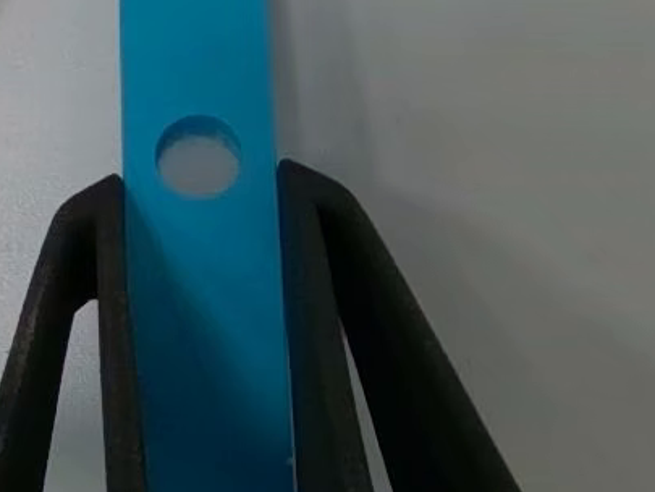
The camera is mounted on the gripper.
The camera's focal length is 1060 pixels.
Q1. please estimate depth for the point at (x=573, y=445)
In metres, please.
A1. ~0.137 m

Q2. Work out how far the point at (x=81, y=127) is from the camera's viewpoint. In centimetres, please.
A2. ~13.6 cm

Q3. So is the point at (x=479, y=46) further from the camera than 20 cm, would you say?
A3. no

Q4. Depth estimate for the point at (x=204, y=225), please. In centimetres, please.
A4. ~12.1 cm

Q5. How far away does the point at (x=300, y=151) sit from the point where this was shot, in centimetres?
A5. ~13.9 cm

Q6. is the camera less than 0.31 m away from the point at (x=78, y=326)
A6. yes

